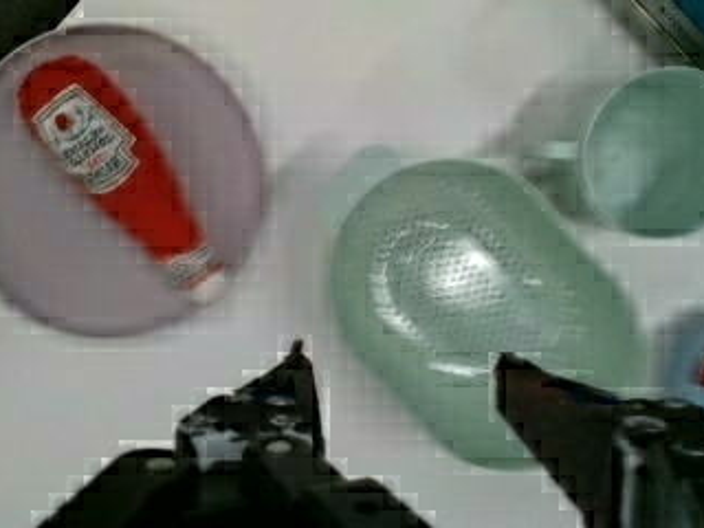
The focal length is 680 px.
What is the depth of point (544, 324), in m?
0.540
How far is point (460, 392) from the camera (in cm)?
53.8
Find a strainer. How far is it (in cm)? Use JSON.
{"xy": [529, 302], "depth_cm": 54.0}
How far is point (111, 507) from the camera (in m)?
0.094
